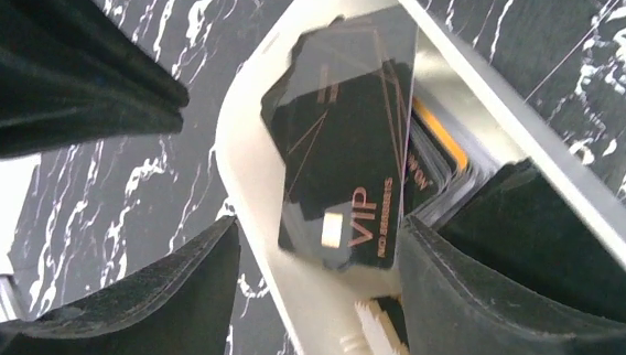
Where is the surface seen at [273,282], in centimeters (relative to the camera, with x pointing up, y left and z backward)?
(-3.7, 1.4, -17.1)

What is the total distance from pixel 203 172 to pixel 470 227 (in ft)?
0.754

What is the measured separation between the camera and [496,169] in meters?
0.166

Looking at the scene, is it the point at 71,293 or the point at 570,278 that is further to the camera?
the point at 71,293

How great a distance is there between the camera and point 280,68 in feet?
0.670

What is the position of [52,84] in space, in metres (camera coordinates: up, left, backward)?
(0.033, 0.093, -0.171)

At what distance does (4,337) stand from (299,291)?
0.134m

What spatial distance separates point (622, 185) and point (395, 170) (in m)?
0.088

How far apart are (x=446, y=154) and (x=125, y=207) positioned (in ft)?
1.124

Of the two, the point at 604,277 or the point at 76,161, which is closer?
the point at 604,277

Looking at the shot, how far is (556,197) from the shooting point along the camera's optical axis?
148mm

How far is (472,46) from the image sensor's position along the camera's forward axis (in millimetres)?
220

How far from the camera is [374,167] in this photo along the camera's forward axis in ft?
0.528

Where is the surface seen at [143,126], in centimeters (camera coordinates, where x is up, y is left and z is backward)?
(2.2, 7.2, -20.3)

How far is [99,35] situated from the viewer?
179 mm

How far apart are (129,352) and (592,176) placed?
0.535 ft

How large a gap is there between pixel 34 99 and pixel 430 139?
0.143 metres

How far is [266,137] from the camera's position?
0.213 m

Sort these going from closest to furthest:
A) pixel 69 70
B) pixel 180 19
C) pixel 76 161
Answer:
pixel 69 70, pixel 180 19, pixel 76 161

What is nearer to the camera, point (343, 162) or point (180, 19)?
point (343, 162)

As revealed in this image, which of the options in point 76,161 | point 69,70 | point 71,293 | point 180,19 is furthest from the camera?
point 76,161

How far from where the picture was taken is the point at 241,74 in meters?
0.204

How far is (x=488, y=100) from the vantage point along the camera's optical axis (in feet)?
0.418
